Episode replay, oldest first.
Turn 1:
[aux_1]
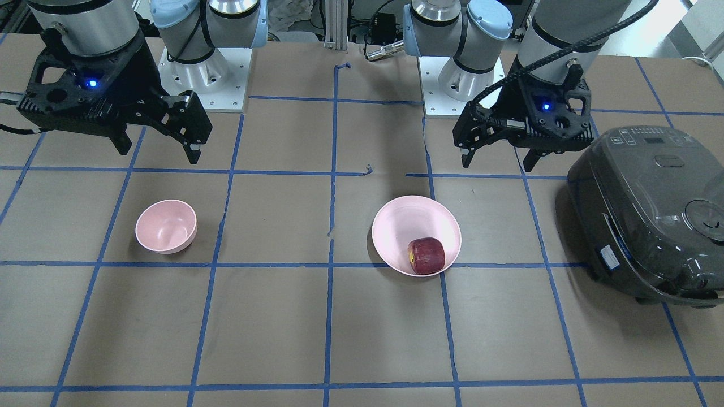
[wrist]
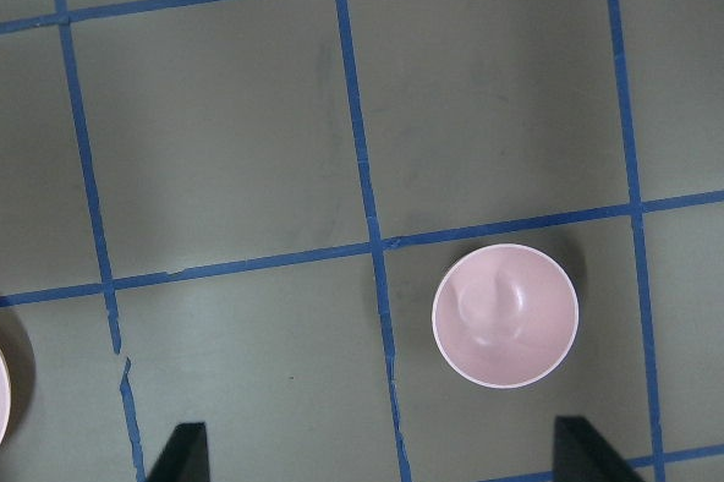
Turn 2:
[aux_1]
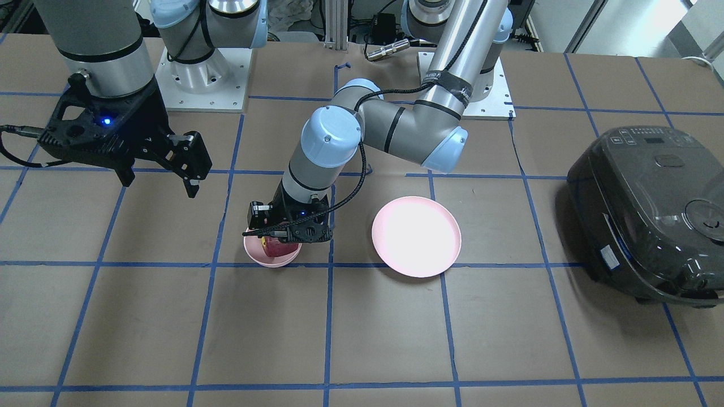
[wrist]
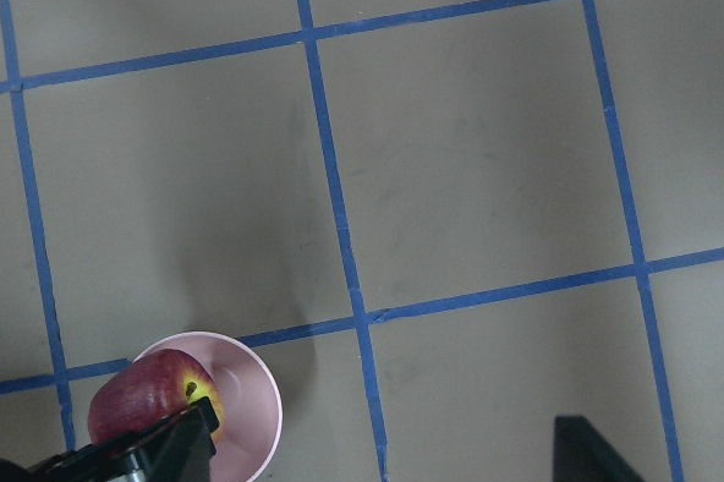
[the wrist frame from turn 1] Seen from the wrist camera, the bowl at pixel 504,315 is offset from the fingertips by 13.8 centimeters right.
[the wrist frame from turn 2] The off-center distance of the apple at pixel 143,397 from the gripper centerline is 13.2 centimeters left.
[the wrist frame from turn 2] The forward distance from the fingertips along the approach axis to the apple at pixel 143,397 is 18.2 centimeters.
